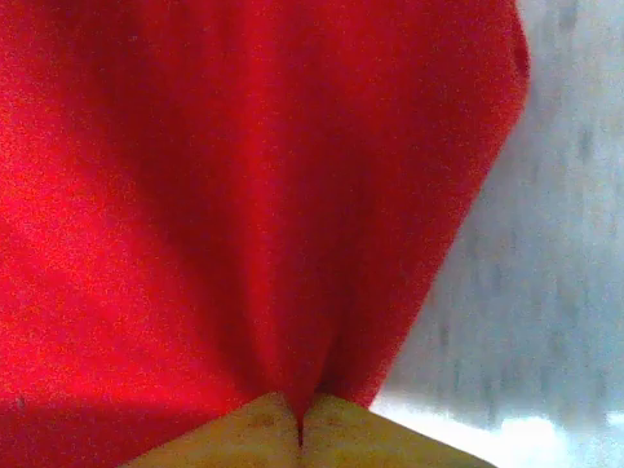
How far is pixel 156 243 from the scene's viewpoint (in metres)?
0.104

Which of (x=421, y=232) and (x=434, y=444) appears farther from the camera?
(x=421, y=232)

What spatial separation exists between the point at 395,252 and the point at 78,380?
8.0 centimetres

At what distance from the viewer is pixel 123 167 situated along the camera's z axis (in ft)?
0.332

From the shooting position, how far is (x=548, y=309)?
3.52 inches

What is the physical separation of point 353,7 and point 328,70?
0.036ft

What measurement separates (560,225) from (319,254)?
0.042 metres

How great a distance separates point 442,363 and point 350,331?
0.060 feet

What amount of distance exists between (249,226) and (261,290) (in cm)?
1.3

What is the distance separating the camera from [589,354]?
0.292ft

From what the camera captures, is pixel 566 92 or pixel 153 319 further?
pixel 153 319

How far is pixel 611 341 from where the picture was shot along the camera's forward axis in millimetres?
87

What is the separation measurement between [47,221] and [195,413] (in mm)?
53

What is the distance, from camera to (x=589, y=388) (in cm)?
9.0

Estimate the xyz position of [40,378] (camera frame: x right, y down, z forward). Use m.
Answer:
(-0.065, 0.035, 0.118)

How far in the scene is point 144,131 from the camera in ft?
0.325

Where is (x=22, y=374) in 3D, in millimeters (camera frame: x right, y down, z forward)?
(-70, 34, 119)

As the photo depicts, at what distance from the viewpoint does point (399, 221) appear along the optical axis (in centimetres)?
9.3

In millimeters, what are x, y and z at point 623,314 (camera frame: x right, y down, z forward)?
(52, 14, 86)

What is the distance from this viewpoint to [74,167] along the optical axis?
10.2 cm
